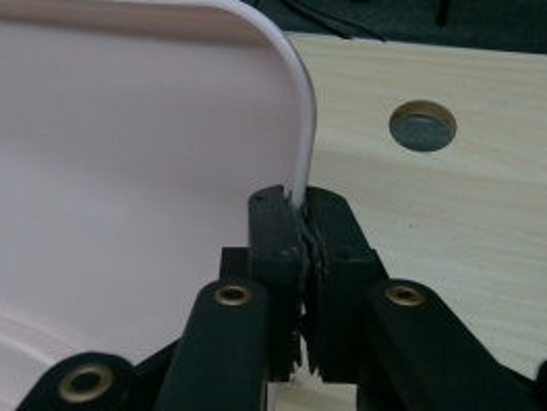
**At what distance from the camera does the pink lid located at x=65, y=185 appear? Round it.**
18 cm

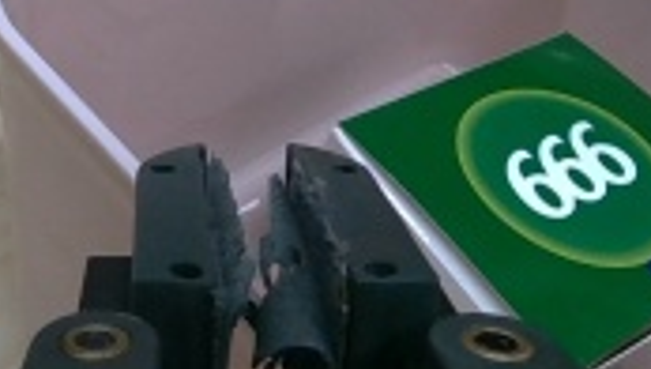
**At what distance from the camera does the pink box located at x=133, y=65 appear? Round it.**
19 cm

